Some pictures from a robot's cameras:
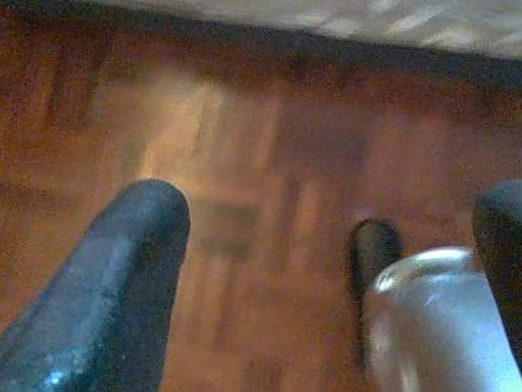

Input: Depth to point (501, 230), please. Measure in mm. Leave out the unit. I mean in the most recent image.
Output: 89
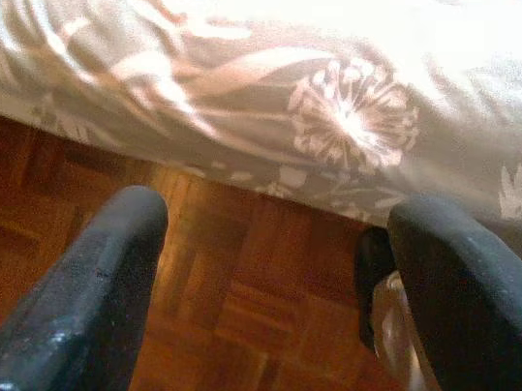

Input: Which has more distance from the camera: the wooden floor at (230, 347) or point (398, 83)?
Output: wooden floor at (230, 347)
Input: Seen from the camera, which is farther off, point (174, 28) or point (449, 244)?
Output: point (174, 28)
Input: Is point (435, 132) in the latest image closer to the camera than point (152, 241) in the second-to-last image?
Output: no
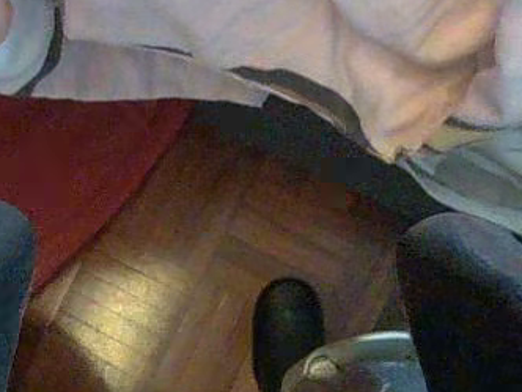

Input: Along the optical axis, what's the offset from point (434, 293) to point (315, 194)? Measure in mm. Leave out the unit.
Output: 566
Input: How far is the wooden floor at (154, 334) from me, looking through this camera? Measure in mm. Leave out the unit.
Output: 641
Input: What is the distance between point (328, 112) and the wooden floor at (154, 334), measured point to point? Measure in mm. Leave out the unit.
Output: 427
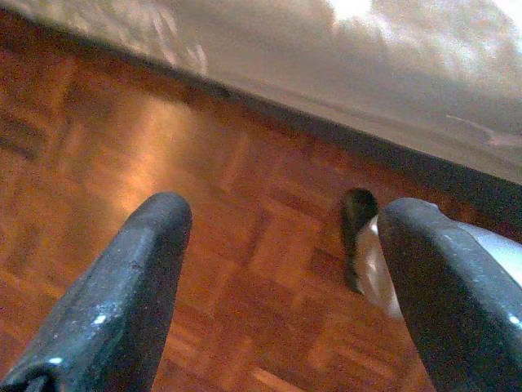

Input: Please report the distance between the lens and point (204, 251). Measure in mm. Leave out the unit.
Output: 703
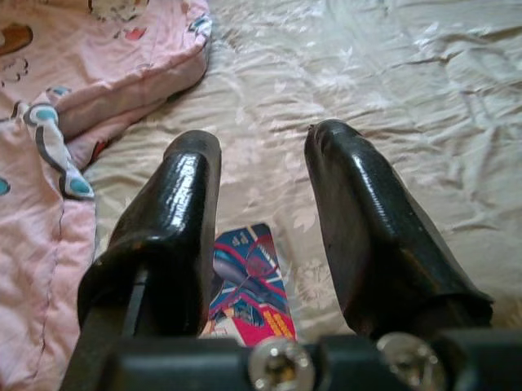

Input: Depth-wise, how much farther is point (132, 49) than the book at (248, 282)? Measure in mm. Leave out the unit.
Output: 377
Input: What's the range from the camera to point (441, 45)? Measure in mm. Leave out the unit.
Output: 725
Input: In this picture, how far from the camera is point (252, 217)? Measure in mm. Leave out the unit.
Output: 456
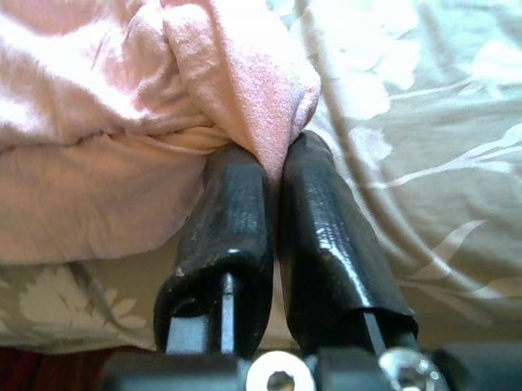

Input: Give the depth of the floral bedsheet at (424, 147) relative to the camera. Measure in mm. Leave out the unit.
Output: 183
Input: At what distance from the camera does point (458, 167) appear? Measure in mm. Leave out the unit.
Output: 176
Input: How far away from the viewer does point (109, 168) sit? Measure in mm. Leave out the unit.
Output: 106
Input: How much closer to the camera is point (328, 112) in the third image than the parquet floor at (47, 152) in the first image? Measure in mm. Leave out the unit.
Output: 463
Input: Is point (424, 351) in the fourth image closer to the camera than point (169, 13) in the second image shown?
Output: yes
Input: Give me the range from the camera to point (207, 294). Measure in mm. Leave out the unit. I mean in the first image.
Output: 706
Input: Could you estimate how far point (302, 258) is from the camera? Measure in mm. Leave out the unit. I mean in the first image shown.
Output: 684
